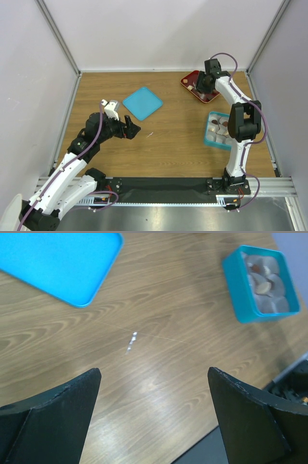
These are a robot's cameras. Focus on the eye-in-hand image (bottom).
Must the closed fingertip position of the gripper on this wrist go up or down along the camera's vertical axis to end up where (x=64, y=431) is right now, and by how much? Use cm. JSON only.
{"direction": "down", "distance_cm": 2.2}

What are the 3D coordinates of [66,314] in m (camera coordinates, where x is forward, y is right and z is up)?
(0.310, -0.148, 0.058)

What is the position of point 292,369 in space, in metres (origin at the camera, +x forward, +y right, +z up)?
(0.513, 0.377, -0.055)

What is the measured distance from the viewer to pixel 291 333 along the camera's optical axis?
557 mm

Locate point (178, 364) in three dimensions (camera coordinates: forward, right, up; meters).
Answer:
(0.377, 0.046, -0.029)

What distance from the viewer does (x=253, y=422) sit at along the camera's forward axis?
8.2 cm

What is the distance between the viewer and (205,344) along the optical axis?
0.415 meters

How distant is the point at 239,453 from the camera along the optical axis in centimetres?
9.6

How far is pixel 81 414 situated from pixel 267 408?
9.9 cm

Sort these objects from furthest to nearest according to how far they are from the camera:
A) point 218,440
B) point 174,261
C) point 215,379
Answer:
point 174,261, point 218,440, point 215,379

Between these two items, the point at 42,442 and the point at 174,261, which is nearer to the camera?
the point at 42,442

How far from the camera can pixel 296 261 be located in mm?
629

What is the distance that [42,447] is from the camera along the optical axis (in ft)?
0.244

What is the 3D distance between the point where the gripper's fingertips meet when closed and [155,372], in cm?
20.5

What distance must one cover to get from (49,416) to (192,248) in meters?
0.491

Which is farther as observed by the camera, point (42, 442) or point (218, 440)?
point (218, 440)

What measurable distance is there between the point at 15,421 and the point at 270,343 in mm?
575

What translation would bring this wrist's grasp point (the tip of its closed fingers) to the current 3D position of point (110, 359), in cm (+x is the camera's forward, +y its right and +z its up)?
(17.5, -7.6, 0.1)

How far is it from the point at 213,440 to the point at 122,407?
19.8 cm

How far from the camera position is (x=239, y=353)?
45.1 centimetres

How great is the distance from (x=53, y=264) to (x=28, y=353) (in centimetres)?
15.7

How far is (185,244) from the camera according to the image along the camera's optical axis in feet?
1.488

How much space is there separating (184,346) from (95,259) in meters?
0.239

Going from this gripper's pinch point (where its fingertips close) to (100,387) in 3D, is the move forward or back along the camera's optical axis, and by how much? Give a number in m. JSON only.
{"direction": "forward", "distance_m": 0.159}

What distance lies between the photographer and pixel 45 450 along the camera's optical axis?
76 millimetres

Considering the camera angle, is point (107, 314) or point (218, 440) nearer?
point (107, 314)

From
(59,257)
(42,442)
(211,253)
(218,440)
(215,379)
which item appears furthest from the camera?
(211,253)
